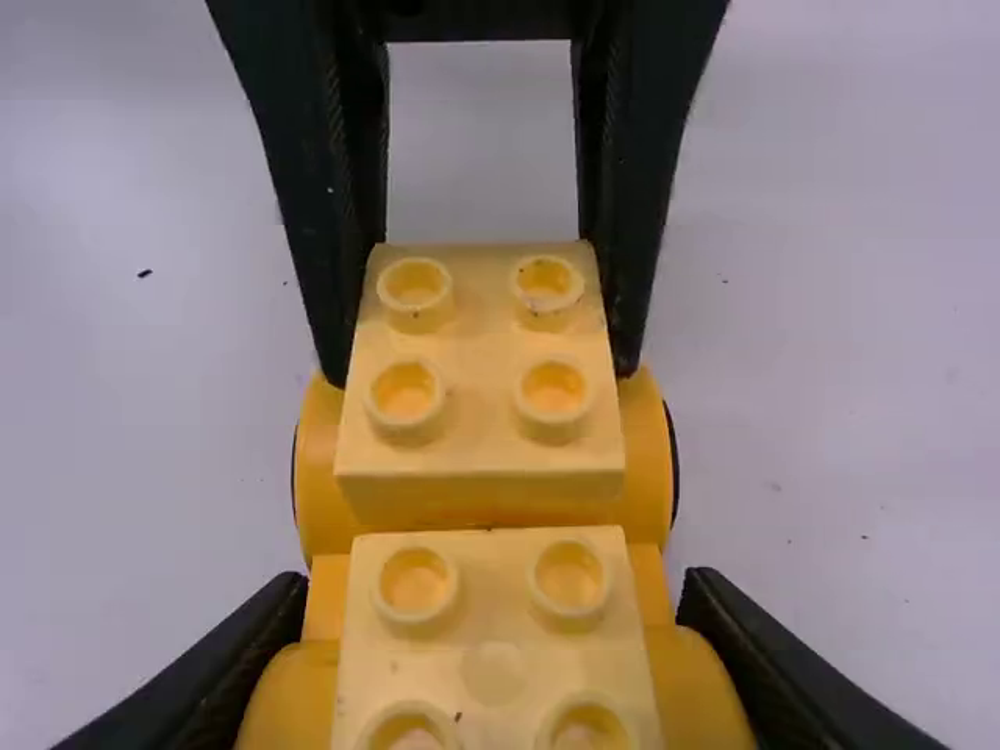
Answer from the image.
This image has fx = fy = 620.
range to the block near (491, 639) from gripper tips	0.03m.
